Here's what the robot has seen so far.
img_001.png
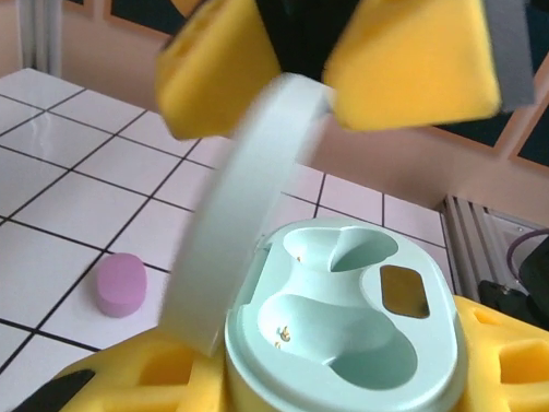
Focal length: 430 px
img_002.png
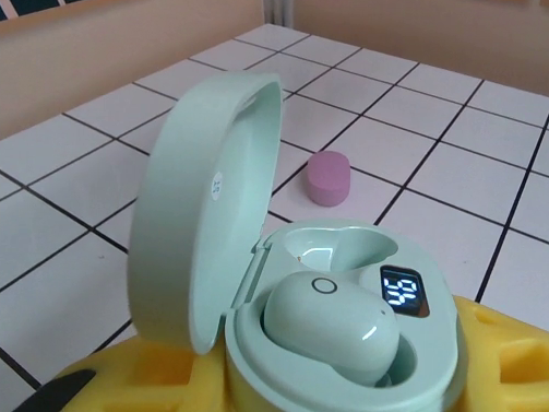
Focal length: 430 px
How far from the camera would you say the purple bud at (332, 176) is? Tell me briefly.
Its depth is about 39 centimeters.
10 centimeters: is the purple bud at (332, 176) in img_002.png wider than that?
no
